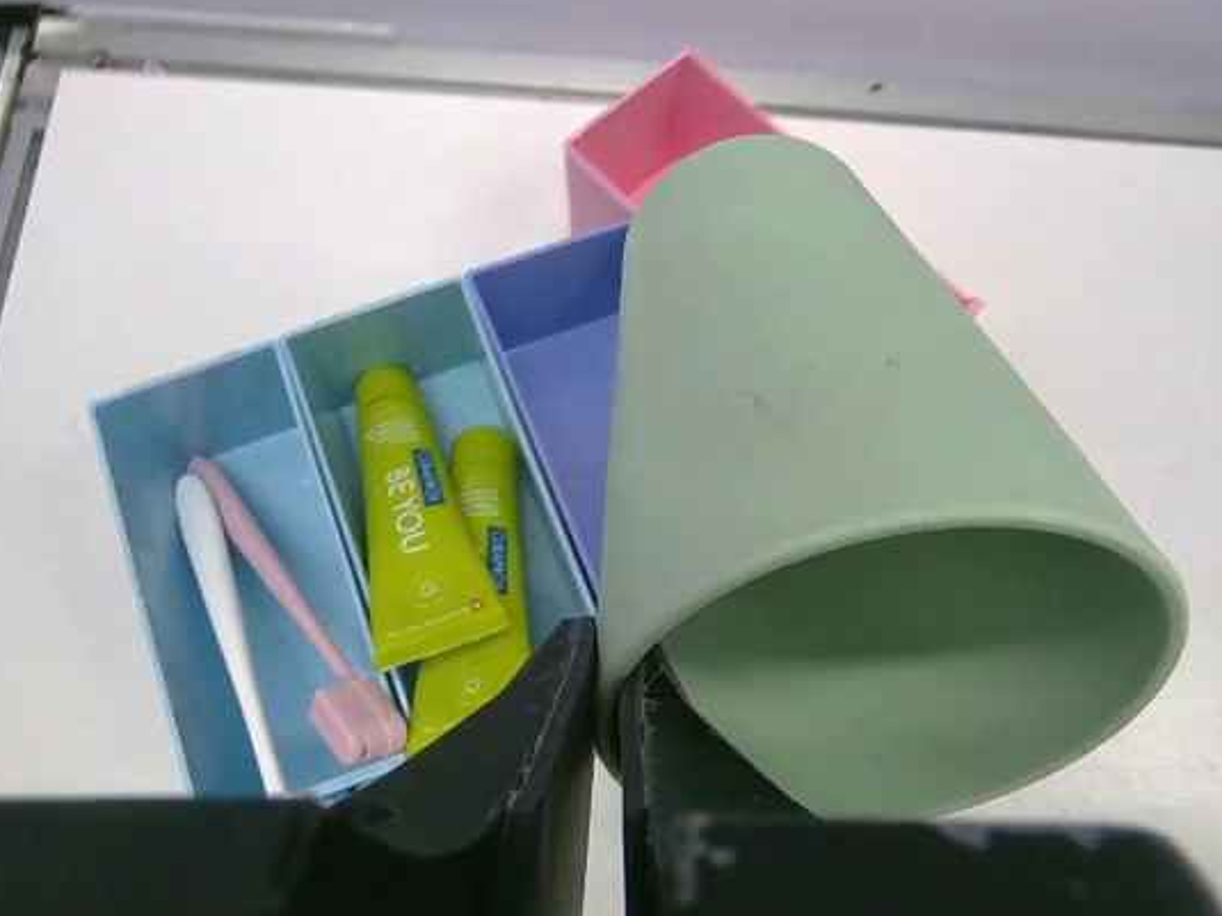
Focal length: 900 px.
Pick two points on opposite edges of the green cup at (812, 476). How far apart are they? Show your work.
Physical size ~ 7.3 cm
Edges: (611, 463), (1113, 496)
Apparent size = sqrt((1113 - 611)**2 + (496 - 463)**2) = 503 px
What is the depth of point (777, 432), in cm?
12.0
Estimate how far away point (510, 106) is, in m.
0.456
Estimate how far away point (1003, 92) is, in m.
0.484
